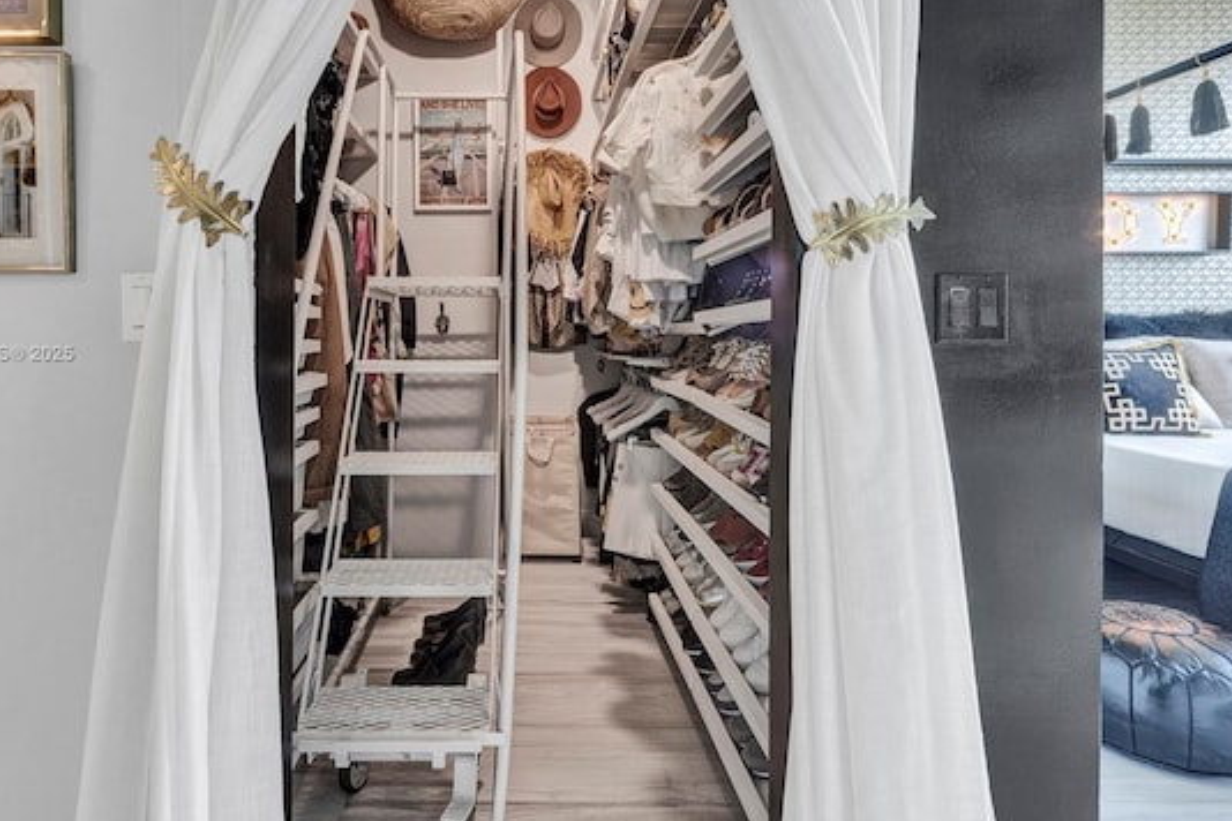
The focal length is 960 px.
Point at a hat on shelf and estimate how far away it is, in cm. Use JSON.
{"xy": [554, 197], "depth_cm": 397.9}
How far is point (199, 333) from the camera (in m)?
1.446
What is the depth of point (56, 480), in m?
1.690
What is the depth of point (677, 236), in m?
2.587
